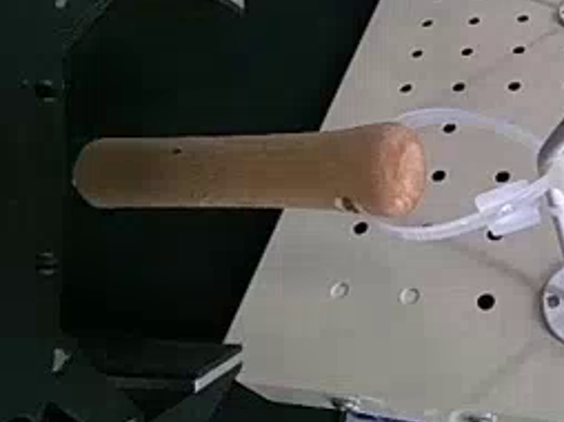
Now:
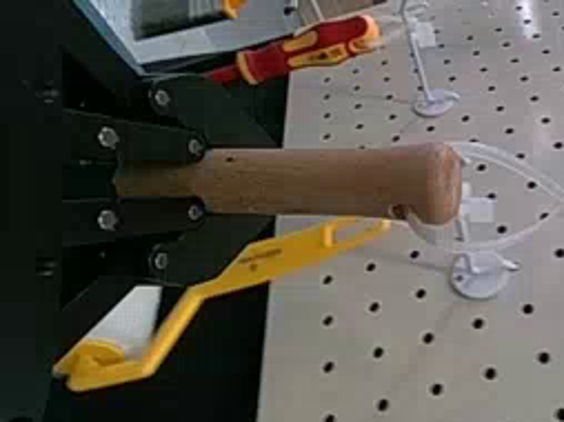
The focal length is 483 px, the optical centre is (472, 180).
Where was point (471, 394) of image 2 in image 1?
[548, 96]
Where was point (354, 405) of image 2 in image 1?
[431, 82]
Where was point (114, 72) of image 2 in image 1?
on the gripper
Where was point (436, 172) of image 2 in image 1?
moved
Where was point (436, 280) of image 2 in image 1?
[541, 12]
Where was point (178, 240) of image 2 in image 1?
on the gripper
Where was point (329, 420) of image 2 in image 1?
[405, 91]
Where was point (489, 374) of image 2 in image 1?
out of view
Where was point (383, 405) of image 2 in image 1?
[458, 90]
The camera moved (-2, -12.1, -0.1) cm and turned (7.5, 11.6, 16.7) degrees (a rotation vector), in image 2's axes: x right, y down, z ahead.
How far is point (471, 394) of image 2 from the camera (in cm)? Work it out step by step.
Same point in image 1: (548, 96)
Lens distortion: small
Corrected for the turn = (548, 96) rotated by (-7.5, -11.6, -16.7) degrees = (433, 156)
Disparity in y = 156 - 394 = -238 px
Pixels from centre = 156 - 180 = -24 px
Depth = (focal length * move down - pixels from centre * move ahead) / disparity = (483 * (-12.1) - (-24) * (-0.1)) / (-238) = (-5844.3 - 2.4) / (-238) = -5846.7 / (-238) = 24.6 cm
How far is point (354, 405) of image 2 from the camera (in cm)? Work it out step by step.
Same point in image 1: (431, 82)
Lens distortion: small
Corrected for the turn = (431, 82) rotated by (-7.5, -11.6, -16.7) degrees = (314, 174)
Disparity in y = 174 - 405 = -231 px
Pixels from centre = 174 - 180 = -6 px
Depth = (focal length * move down - pixels from centre * move ahead) / disparity = (483 * (-12.1) - (-6) * (-0.1)) / (-231) = (-5844.3 - 0.6) / (-231) = -5844.9 / (-231) = 25.3 cm
